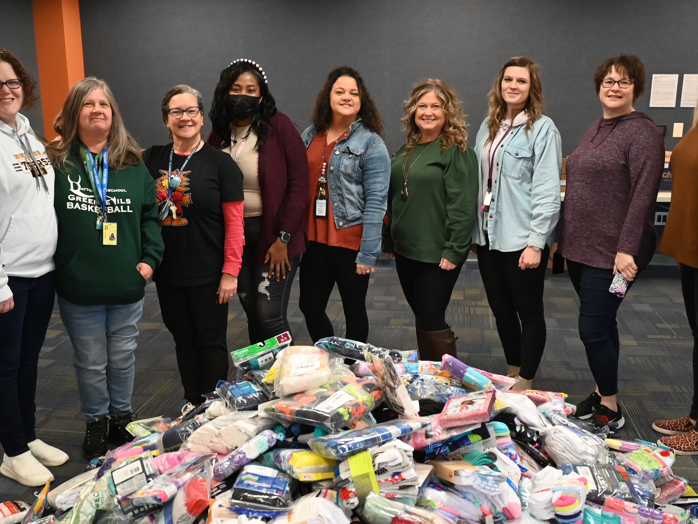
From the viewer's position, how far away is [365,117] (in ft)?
8.59

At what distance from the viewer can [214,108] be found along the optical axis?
2486mm

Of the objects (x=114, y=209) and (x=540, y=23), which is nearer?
(x=114, y=209)

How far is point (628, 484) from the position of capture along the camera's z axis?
1725 mm

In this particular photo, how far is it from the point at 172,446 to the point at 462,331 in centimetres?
225

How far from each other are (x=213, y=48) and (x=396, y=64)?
1.70 meters

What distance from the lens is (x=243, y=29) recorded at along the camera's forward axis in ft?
18.8

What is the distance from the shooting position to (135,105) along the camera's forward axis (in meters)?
5.94

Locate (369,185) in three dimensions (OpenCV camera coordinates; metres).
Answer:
(0.08, -0.31, 2.57)

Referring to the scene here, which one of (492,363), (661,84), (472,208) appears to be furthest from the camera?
(661,84)

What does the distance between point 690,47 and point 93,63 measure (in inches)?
209

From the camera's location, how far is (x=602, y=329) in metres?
2.42

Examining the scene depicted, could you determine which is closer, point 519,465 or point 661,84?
point 519,465

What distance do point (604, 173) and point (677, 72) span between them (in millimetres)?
3740

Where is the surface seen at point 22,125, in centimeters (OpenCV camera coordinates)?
(-106, -44, 205)

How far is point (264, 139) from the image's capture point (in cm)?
245

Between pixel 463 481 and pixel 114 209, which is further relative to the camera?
pixel 114 209

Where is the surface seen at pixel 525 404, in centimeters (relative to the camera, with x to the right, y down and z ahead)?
(56, 46, 199)

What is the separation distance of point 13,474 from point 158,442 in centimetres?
68

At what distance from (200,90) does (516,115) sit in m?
4.04

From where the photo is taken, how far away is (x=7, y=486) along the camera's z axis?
216 centimetres

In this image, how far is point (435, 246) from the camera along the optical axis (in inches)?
103

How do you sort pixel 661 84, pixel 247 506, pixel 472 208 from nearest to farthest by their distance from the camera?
pixel 247 506 → pixel 472 208 → pixel 661 84
